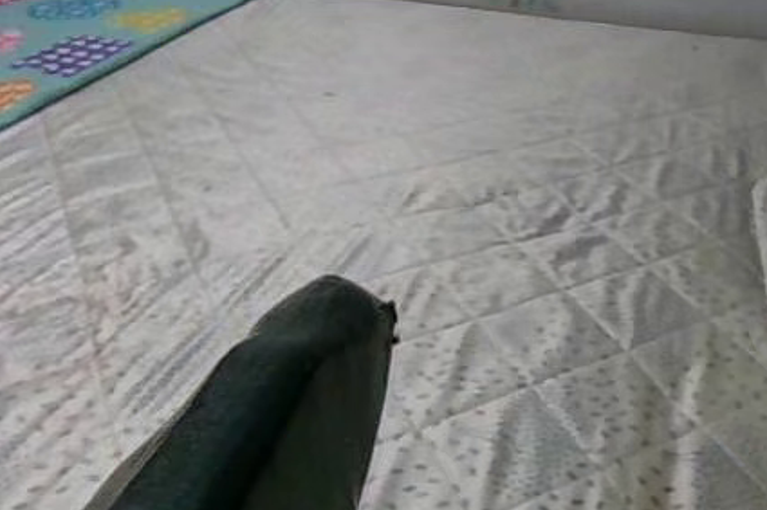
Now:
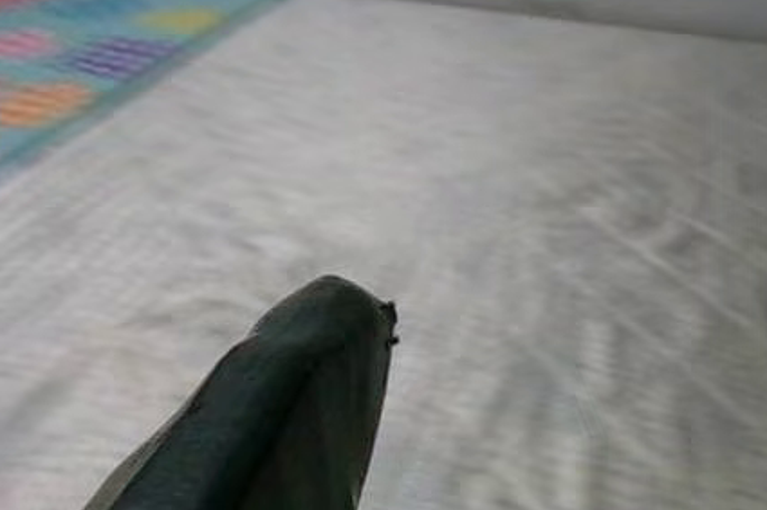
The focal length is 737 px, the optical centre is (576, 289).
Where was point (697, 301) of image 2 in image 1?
[568, 309]
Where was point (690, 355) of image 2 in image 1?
[541, 367]
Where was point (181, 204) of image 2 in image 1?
[80, 198]
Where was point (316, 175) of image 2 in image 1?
[222, 171]
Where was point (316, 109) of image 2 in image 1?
[248, 105]
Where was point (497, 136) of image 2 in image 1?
[419, 133]
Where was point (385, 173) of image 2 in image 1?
[290, 170]
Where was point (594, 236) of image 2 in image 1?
[482, 238]
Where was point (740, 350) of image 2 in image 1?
[597, 362]
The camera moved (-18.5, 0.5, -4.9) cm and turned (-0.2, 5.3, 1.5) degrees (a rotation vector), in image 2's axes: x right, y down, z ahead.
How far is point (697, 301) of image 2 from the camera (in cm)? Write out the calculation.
Match in image 1: (568, 309)
Lens distortion: small
With the camera's turn undone = (568, 309) rotated by (0.2, -5.3, -1.5) degrees = (500, 308)
Parallax in x = 500 - 697 = -197 px
Pixels from centre = 500 - 576 = -76 px
Depth = (focal length × move right - pixels from centre × move ahead) / parallax = (737 × (-18.5) - (-76) × (-4.9)) / (-197) = (-13634.5 - 372.4) / (-197) = -14006.9 / (-197) = 71.1 cm
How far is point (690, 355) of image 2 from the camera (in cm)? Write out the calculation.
Match in image 1: (541, 367)
Lens distortion: small
With the camera's turn undone = (541, 367) rotated by (0.2, -5.3, -1.5) degrees = (474, 367)
Parallax in x = 474 - 690 = -216 px
Pixels from centre = 474 - 576 = -102 px
Depth = (focal length × move right - pixels from centre × move ahead) / parallax = (737 × (-18.5) - (-102) × (-4.9)) / (-216) = (-13634.5 - 499.8) / (-216) = -14134.3 / (-216) = 65.4 cm
